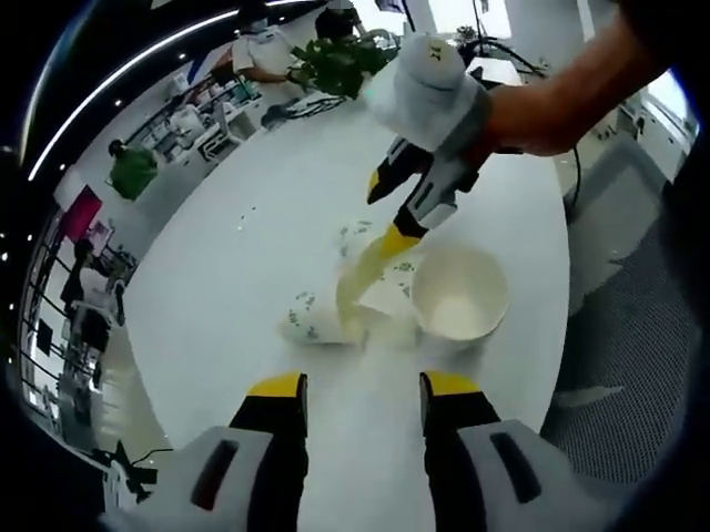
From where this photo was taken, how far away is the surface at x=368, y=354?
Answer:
9.7 in
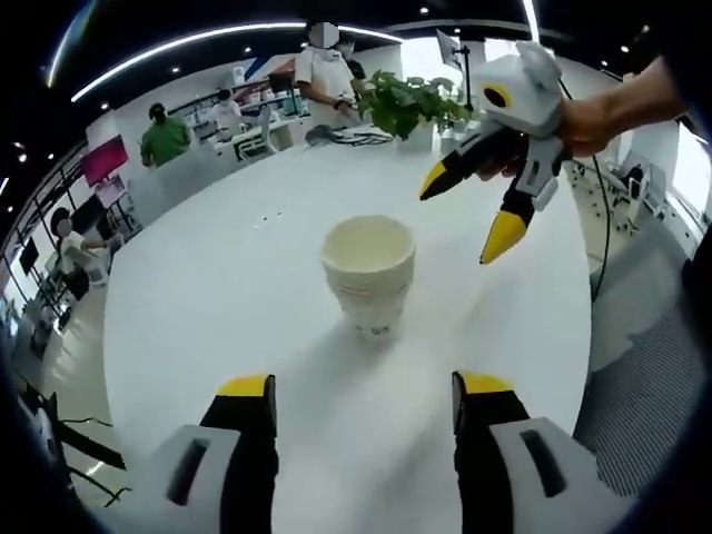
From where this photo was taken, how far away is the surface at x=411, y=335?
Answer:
9.5 in
